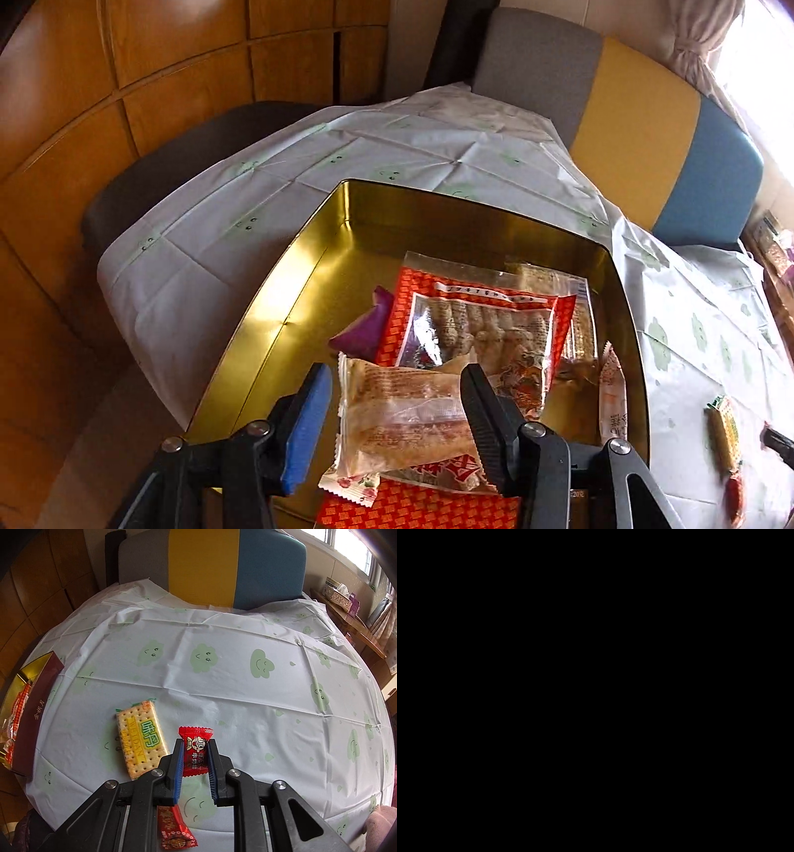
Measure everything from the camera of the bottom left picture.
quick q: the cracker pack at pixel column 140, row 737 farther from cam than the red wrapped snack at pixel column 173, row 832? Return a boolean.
True
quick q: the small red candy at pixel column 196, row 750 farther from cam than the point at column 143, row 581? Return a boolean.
False
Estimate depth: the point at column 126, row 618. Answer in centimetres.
Estimated at 32 cm.
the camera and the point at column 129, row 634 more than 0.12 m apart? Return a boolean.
True
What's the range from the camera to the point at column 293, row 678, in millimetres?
Close to 222 mm.
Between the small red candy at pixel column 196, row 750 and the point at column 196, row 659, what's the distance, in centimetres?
approx 17 cm
